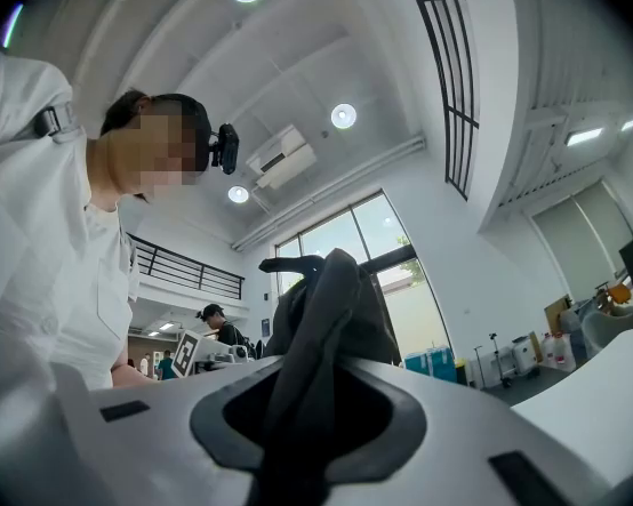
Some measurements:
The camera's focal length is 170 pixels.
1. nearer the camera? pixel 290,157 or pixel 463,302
pixel 463,302
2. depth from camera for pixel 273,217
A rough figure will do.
4.4 m
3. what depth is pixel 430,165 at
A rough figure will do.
3.2 m
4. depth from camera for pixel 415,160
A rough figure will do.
3.5 m
